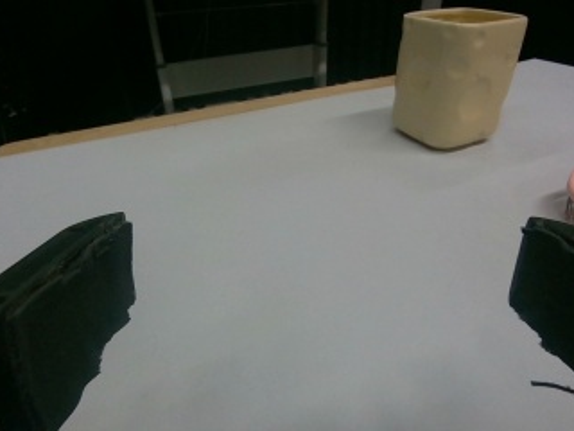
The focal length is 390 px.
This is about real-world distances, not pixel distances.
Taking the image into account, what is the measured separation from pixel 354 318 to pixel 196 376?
3.36 inches

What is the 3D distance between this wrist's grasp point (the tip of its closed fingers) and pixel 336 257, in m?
0.139

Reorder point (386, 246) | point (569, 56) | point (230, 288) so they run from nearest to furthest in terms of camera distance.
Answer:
point (230, 288), point (386, 246), point (569, 56)

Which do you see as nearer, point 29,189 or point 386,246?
point 386,246

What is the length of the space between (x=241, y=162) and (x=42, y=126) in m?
1.567

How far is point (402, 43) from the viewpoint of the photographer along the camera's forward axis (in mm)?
362

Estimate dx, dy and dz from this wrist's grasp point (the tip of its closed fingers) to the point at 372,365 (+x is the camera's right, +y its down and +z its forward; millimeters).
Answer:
(31, 64, 72)

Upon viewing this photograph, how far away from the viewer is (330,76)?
2.060m

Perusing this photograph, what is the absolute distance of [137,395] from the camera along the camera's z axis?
0.573 feet

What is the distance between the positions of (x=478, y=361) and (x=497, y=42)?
26.3 cm

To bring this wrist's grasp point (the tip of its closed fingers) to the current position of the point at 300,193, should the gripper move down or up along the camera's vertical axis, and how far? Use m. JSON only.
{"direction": "up", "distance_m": 0.026}

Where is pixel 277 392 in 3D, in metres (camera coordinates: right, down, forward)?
(-0.004, 0.080, 0.175)

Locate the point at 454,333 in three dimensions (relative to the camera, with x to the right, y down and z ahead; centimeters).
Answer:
(8.6, 6.0, 20.0)

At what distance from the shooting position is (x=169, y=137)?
0.415m

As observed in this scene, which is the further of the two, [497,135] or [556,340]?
[497,135]

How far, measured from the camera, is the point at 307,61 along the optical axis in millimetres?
1869

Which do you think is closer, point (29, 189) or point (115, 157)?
point (29, 189)

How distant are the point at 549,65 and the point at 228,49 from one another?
145.1 centimetres

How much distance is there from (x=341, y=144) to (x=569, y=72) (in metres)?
0.432

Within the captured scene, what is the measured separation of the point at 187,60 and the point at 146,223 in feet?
5.347

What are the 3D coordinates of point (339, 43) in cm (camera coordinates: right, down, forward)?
(27.0, -87.5, 198.7)

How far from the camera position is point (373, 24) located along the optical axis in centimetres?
199.3

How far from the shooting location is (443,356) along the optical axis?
189 mm

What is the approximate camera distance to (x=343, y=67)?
206.6cm

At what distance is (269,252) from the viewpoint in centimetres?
25.5

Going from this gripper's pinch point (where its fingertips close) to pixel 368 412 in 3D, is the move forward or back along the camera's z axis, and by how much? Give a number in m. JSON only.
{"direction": "forward", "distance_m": 0.053}

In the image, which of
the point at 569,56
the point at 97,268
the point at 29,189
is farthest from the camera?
the point at 569,56
